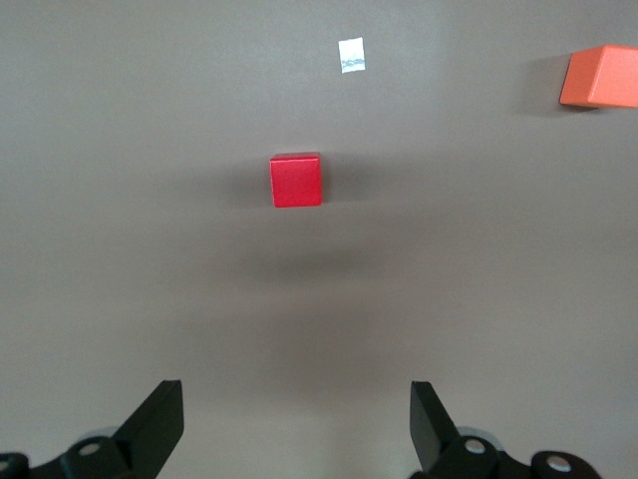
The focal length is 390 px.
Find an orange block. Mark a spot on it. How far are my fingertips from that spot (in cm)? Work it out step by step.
Where the fingertips would meet: pixel (297, 390), depth ≈ 16.4 cm
Orange block: pixel (601, 76), depth ≈ 35.2 cm
Ahead = object depth − fingertip depth = 35.2 − 16.4 = 18.8 cm
Right of the fingertips ≈ 26.7 cm
Down from the fingertips ≈ -21.6 cm
Straight-line distance = √(ahead² + right² + down²) = √(18.8² + 26.7² + (-21.6)²) = 39.2 cm
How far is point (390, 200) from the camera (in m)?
0.44
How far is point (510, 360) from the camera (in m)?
0.51
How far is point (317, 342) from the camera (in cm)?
49.9
